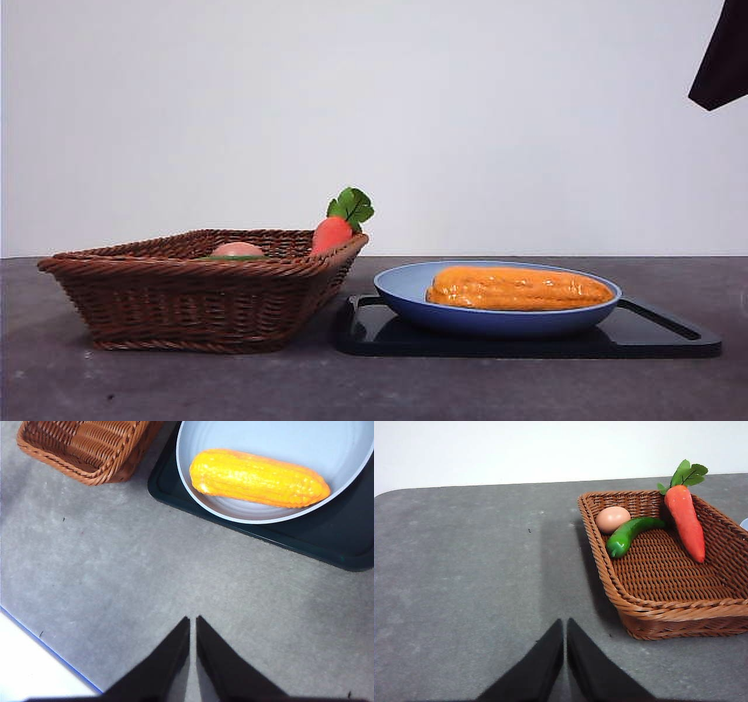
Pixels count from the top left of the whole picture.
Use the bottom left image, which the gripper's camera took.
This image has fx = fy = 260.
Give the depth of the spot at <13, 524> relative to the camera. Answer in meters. I'd say 0.418 m.
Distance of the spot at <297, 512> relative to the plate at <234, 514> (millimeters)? Approximately 62 mm.
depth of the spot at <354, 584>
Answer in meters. Looks like 0.235 m.
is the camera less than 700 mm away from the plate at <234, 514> yep
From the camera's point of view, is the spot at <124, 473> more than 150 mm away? yep
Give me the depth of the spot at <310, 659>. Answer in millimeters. That's 232 mm.
